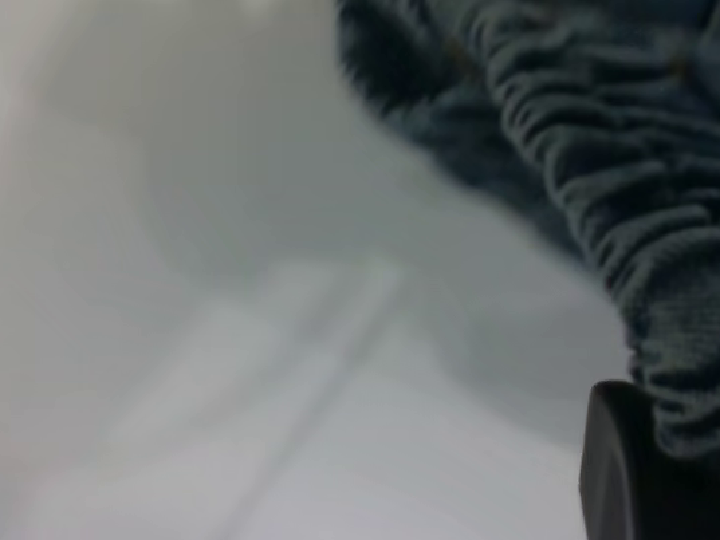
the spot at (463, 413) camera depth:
0.28 meters.
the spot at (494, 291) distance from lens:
0.27 meters.
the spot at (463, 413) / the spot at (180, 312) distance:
0.10 meters.
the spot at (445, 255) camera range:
0.26 meters.
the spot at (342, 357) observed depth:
0.26 meters.
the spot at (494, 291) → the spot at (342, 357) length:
0.05 meters.
